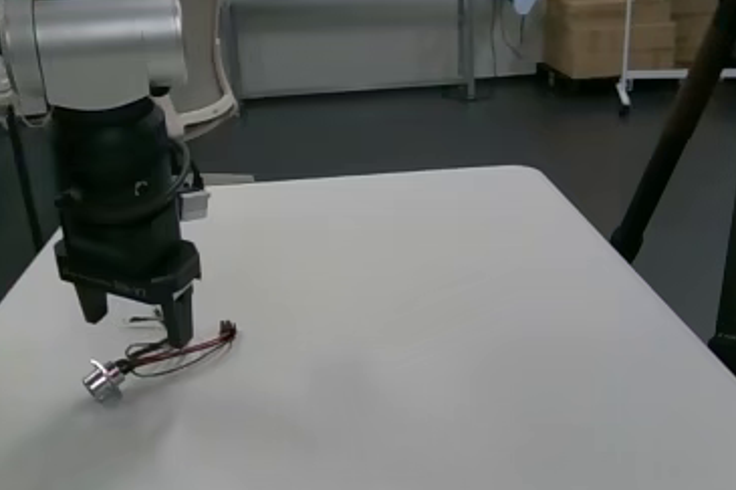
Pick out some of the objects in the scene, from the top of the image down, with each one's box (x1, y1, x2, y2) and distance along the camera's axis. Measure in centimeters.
- cardboard box: [631, 48, 678, 71], 462.3 cm
- small motor with wires: [83, 321, 238, 401], 74.4 cm

